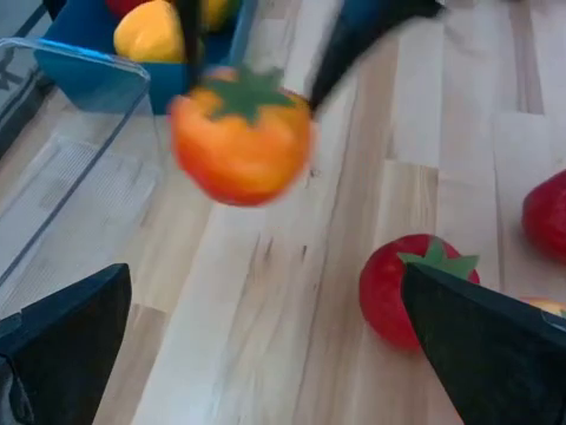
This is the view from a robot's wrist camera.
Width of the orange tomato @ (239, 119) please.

Approx. 6.7 centimeters.

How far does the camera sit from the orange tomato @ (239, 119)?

Approx. 17.9 centimeters.

